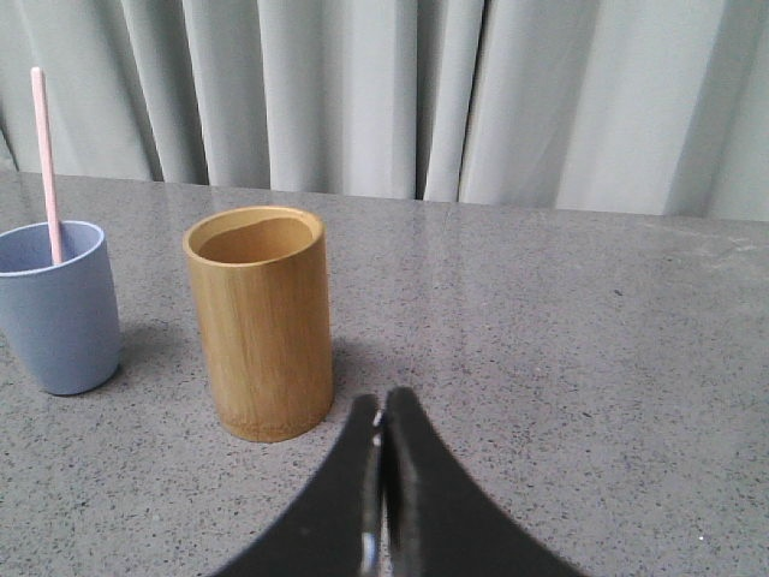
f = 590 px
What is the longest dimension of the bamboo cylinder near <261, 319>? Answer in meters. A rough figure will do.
0.15
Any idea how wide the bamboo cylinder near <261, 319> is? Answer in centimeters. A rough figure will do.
8
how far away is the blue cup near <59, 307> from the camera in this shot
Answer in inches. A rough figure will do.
15
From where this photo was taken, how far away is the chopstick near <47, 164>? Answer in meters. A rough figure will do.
0.41
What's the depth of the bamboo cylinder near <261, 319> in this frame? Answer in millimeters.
325
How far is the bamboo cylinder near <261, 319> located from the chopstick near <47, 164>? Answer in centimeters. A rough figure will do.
21
